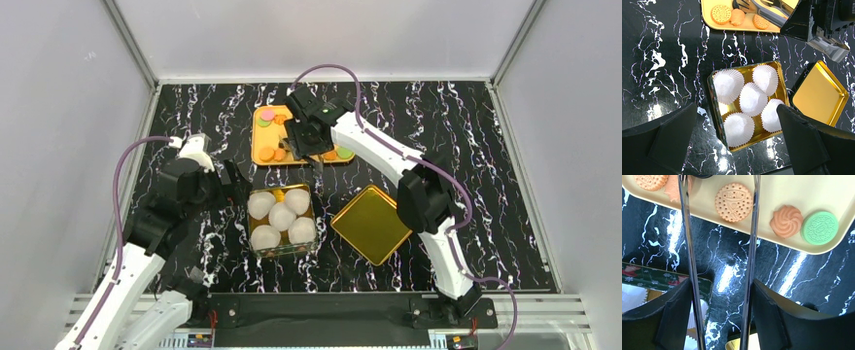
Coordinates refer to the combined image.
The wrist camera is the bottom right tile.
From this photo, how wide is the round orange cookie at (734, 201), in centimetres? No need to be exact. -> 5 centimetres
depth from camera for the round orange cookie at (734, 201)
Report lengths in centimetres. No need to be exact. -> 21 centimetres
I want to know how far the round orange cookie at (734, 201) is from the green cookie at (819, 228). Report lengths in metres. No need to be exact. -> 0.12 metres
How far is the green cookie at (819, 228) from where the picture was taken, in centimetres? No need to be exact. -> 21 centimetres
